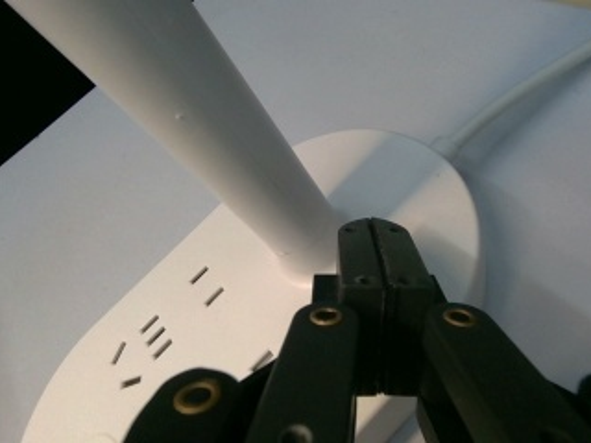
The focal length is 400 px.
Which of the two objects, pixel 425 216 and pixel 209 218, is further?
pixel 209 218

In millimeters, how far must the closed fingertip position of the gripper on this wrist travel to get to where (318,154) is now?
54

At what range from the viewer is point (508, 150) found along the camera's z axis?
0.496 feet

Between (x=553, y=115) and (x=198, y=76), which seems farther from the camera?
(x=553, y=115)

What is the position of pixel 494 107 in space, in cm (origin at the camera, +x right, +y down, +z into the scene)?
(8.0, -4.6, 15.5)

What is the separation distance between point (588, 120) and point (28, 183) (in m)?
0.36

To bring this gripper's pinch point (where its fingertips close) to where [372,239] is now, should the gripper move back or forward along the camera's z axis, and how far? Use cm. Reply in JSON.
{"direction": "back", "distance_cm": 2.0}

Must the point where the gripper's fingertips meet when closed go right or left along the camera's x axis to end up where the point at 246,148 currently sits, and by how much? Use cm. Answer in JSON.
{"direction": "left", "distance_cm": 2.8}

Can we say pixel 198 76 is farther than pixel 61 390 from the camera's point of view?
No

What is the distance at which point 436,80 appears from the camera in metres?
0.19

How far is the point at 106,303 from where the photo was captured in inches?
8.22

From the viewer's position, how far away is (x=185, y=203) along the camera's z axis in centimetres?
22.2

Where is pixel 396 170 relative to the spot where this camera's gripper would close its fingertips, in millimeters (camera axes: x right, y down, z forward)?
(16, -26, 21)

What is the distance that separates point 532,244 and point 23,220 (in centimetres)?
31.2

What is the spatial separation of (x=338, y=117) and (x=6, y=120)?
13.20 inches

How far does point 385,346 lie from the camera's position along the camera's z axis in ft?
0.25

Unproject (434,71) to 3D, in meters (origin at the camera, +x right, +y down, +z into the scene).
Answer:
(0.068, -0.074, 0.191)

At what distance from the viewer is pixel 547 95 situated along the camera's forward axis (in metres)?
0.16

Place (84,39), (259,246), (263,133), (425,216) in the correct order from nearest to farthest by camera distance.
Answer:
1. (84,39)
2. (263,133)
3. (425,216)
4. (259,246)

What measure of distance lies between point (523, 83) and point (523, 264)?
0.08 metres

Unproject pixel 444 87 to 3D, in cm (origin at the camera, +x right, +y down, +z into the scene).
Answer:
(7.0, -6.3, 18.2)

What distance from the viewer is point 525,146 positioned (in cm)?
14.9

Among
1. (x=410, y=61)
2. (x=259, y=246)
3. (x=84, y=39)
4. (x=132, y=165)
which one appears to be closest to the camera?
(x=84, y=39)

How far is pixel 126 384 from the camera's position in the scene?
0.14 metres

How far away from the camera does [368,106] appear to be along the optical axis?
0.650 ft

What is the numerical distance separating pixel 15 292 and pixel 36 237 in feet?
0.13

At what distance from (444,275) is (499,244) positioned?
1.66 inches
